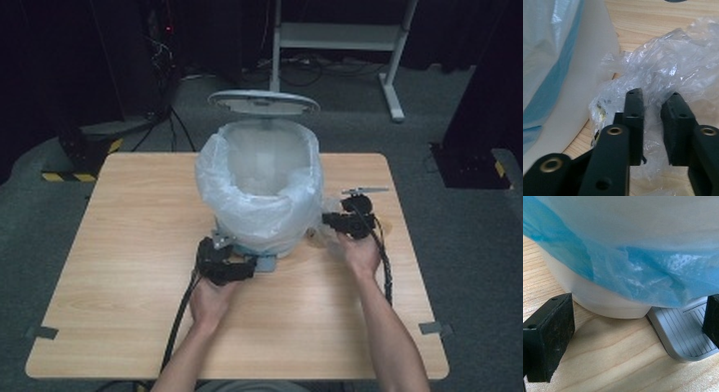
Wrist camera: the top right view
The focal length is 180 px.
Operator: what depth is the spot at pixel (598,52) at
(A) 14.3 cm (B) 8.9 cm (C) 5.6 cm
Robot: (A) 14.3 cm
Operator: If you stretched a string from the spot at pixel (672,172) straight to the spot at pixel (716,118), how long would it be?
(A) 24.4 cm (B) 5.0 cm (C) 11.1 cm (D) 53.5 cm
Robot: (B) 5.0 cm
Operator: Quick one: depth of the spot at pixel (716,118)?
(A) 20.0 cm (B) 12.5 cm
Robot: (B) 12.5 cm
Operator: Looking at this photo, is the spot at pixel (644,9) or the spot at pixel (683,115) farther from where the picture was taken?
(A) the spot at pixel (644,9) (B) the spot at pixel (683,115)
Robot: (A) the spot at pixel (644,9)
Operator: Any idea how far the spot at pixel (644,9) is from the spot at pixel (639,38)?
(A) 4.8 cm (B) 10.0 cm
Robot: (A) 4.8 cm
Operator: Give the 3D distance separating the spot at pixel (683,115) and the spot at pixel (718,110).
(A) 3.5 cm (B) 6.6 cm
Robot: (B) 6.6 cm
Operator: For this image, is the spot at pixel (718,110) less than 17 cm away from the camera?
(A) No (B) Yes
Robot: (B) Yes
